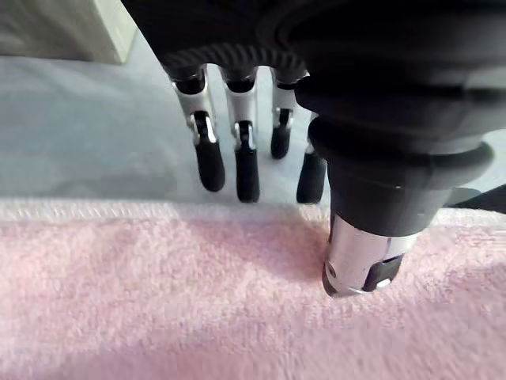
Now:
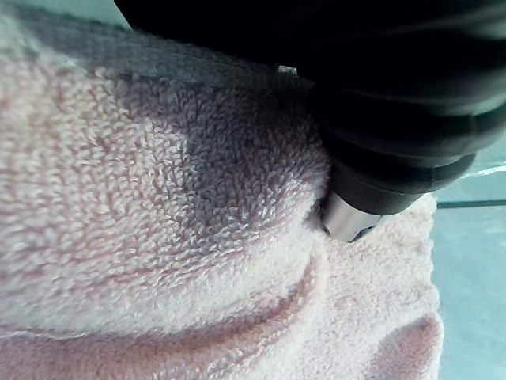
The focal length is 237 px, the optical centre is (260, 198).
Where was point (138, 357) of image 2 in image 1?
out of view
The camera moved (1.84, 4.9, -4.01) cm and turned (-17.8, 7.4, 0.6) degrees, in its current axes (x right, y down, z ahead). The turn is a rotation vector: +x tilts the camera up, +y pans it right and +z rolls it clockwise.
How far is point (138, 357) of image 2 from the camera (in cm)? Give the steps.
Same point in image 1: out of view, so can't triangulate
Depth ≈ 7.2 cm
